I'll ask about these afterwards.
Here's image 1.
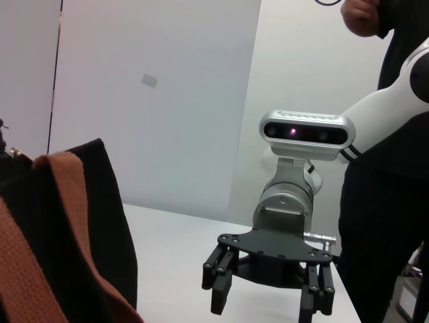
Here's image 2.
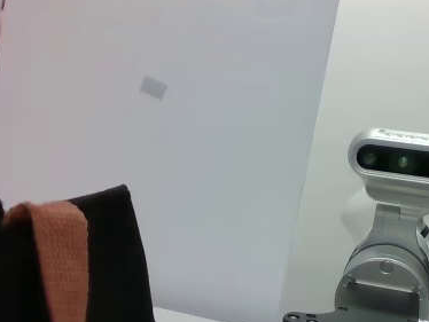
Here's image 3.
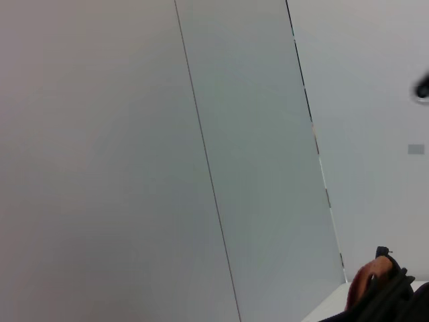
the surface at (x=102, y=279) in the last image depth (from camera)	0.52 m.
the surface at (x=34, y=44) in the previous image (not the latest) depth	0.91 m.
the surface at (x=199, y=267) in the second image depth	0.90 m.
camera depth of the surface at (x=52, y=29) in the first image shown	0.85 m.
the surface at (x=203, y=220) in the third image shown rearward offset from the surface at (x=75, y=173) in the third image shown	0.15 m.
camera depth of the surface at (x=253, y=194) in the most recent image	0.77 m.
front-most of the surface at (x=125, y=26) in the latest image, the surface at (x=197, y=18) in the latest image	The surface at (x=125, y=26) in the latest image.
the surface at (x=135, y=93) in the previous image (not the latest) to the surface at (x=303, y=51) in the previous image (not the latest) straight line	0.22 m.
